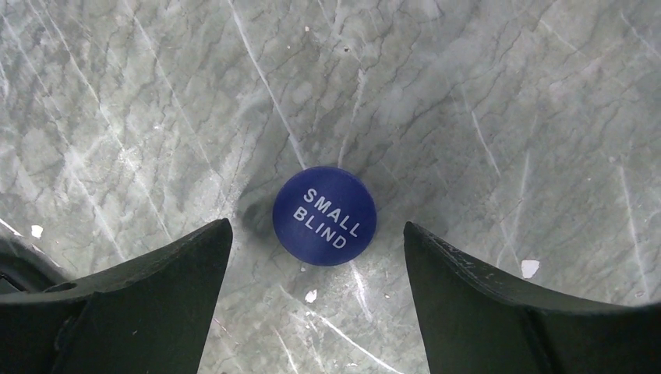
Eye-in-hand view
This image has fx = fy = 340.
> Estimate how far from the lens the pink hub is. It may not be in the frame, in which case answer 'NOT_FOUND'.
NOT_FOUND
